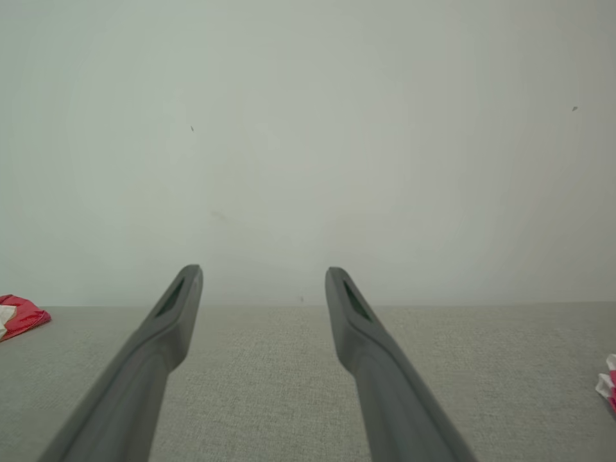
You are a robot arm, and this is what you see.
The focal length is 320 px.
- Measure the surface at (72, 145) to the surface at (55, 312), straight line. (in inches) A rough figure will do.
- 13 inches
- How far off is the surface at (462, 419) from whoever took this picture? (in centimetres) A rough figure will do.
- 22 centimetres
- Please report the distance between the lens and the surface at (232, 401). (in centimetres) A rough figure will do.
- 24 centimetres
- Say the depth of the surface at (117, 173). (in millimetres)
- 556 millimetres
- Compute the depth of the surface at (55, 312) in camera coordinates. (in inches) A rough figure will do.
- 17 inches
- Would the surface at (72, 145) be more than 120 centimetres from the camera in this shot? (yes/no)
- No
